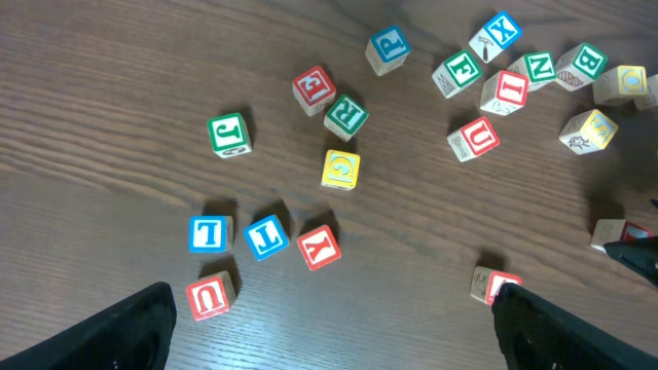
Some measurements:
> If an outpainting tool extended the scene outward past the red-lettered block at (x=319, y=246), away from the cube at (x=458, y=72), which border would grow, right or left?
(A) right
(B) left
(B) left
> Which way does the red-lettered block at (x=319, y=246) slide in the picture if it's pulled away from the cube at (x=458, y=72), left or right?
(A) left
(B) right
(A) left
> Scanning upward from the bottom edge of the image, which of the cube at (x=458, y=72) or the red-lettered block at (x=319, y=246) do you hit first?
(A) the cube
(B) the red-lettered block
(B) the red-lettered block
